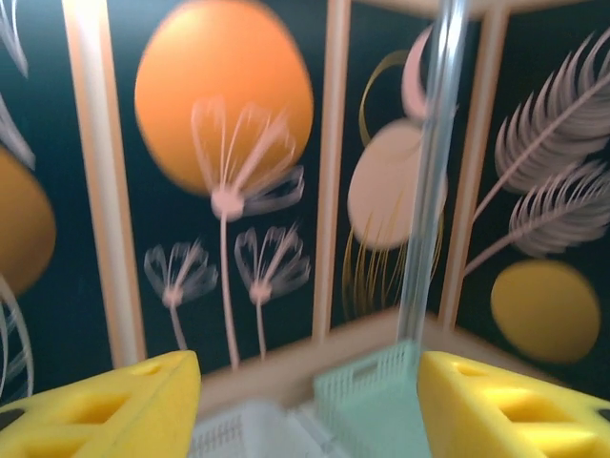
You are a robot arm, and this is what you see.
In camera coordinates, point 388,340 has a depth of 0.893 m.
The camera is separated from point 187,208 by 0.534 m.
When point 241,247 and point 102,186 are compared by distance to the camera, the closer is point 102,186.
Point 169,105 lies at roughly 0.482 m from the camera.
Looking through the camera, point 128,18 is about 0.431 m away.
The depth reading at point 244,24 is 0.506 m.
